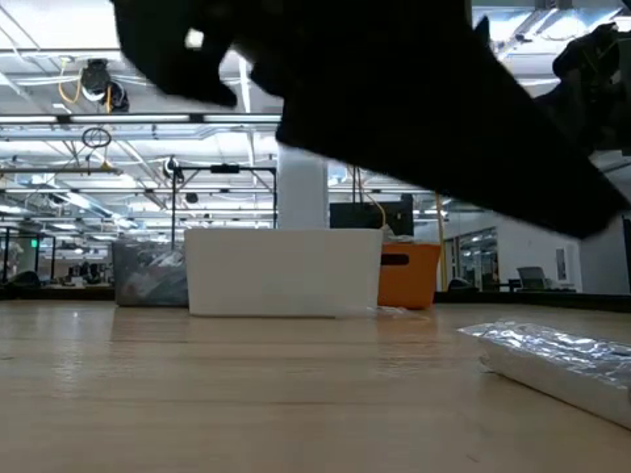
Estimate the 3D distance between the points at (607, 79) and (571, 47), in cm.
9.4
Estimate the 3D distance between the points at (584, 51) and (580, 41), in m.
0.01
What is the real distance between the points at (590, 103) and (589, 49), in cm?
7.6
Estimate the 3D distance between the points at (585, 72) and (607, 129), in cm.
6.7
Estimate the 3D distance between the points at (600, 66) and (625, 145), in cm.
7.5
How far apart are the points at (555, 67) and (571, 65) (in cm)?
2.2
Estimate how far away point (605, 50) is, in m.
0.34
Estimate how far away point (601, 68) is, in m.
0.39
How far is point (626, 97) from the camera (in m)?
0.31
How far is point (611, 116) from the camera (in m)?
0.33
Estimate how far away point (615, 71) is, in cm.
32.2
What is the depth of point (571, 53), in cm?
41.3
